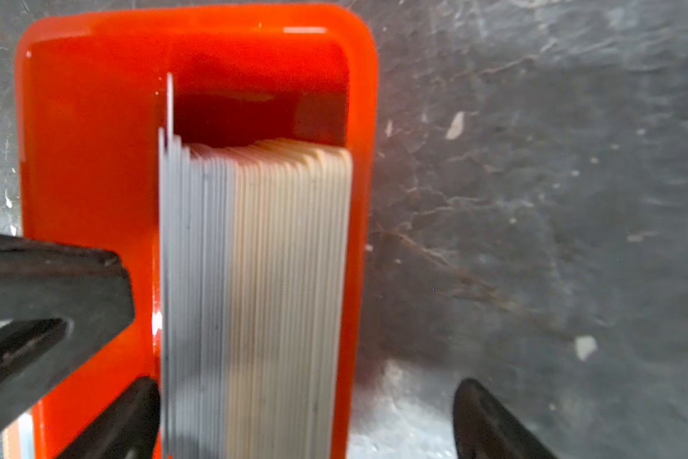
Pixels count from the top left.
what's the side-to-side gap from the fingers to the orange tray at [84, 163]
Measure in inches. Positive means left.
+2.6
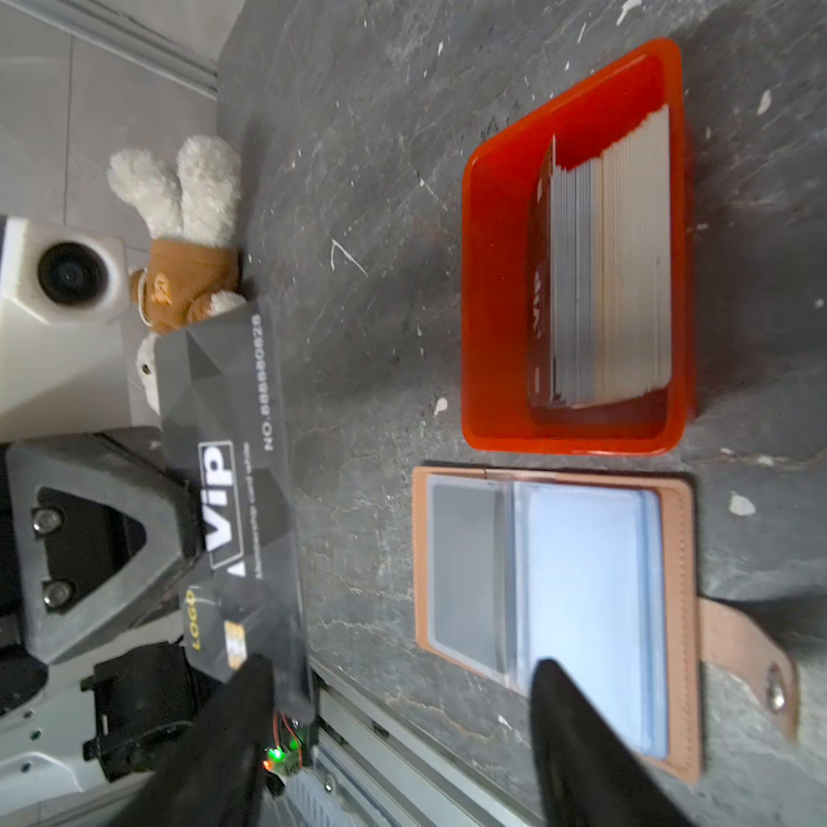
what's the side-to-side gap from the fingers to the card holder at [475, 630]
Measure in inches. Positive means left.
-1.6
